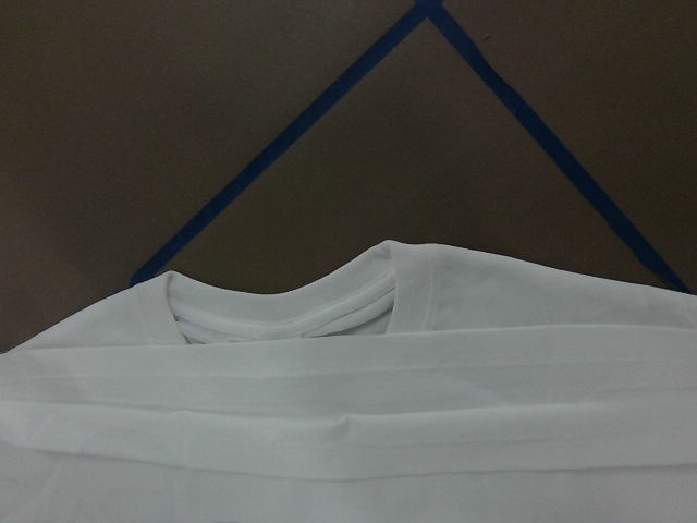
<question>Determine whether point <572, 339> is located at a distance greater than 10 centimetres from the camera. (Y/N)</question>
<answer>Y</answer>
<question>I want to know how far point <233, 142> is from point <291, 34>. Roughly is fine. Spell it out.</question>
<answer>Seven centimetres</answer>
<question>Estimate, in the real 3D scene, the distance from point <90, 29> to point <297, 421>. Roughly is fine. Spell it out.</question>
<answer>Twenty-nine centimetres</answer>
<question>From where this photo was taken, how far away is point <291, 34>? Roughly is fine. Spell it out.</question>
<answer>Thirty centimetres</answer>
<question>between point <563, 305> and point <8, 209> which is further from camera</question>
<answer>Point <8, 209></answer>
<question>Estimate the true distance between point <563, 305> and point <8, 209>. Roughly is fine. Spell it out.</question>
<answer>Thirty-seven centimetres</answer>
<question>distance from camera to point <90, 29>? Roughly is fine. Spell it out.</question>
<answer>Thirty-three centimetres</answer>
